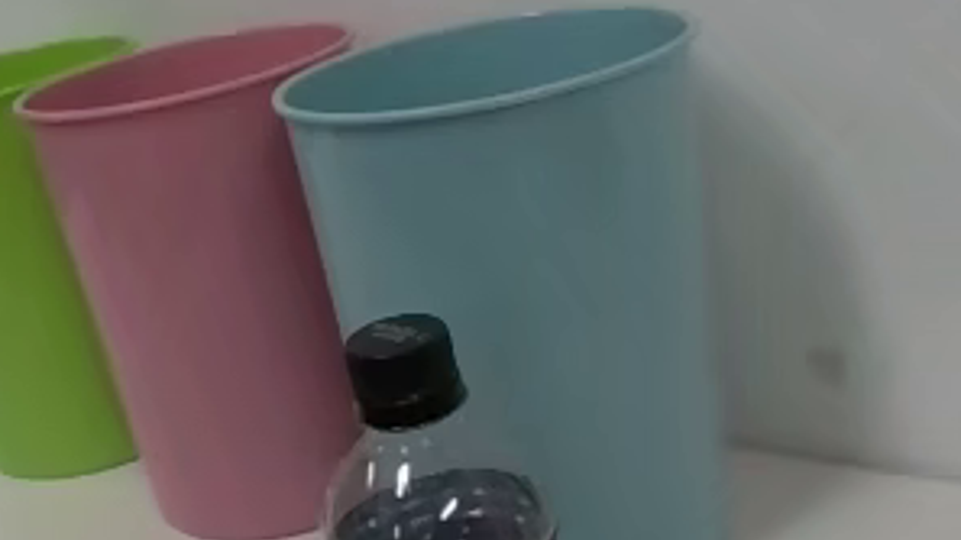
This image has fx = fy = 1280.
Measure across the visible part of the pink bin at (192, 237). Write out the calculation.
Actual size ~ 25.9 cm
Edge pixels: (182, 45), (190, 533)
Size in pixels = sqrt((190 - 182)**2 + (533 - 45)**2) = 488 px
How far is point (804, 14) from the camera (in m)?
0.520
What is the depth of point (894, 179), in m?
0.527
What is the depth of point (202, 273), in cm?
57.2
